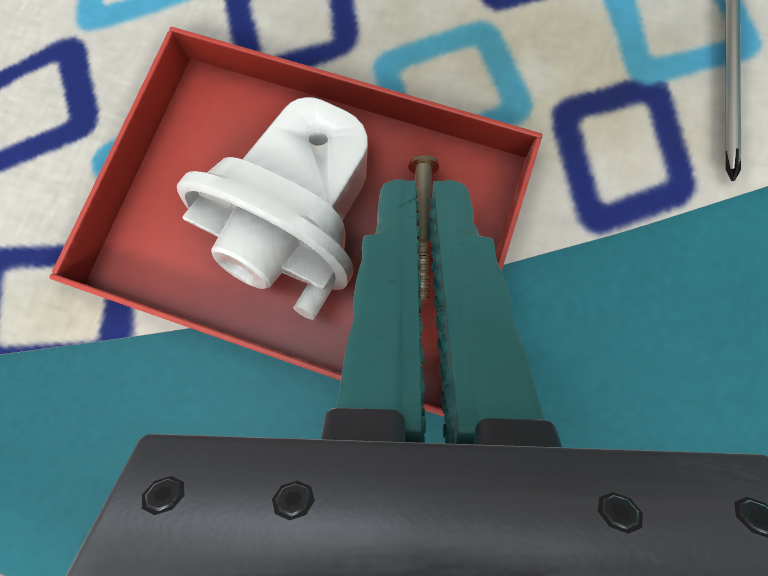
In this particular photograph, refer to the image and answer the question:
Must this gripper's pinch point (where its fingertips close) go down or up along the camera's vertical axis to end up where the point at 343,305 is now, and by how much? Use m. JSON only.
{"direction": "down", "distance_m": 0.034}

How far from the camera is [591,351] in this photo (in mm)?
173

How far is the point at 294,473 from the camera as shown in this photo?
0.197 ft

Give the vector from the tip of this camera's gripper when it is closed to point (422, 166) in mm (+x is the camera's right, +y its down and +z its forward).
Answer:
(0, -13, 5)

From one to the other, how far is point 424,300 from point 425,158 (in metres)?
0.049

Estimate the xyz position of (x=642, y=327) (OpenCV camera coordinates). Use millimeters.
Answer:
(90, 14, 174)

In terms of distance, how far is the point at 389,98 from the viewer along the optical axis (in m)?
0.176

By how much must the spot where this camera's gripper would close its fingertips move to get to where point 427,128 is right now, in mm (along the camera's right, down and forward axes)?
(3, -32, 22)

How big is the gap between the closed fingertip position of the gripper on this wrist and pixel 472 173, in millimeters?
31

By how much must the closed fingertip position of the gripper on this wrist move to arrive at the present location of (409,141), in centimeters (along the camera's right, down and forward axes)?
(-0.3, -2.7, 2.2)

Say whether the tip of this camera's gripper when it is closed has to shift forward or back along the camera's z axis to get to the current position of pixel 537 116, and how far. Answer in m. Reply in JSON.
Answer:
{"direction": "forward", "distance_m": 0.025}

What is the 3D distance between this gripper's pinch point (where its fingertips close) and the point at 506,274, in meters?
0.041

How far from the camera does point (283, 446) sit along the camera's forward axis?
6.3 centimetres

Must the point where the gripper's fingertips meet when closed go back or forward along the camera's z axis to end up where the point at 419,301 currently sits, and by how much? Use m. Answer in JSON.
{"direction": "back", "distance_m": 0.056}

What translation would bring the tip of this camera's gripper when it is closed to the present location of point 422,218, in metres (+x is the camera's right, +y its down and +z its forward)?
(0.000, 0.005, -0.001)

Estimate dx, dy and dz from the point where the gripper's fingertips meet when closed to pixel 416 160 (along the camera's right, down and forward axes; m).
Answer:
(-0.002, -0.015, 0.004)

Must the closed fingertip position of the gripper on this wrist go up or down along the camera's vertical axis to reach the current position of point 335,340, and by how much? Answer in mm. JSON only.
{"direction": "down", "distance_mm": 46}

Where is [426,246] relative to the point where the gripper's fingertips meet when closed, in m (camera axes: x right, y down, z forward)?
(0.001, 0.014, -0.003)
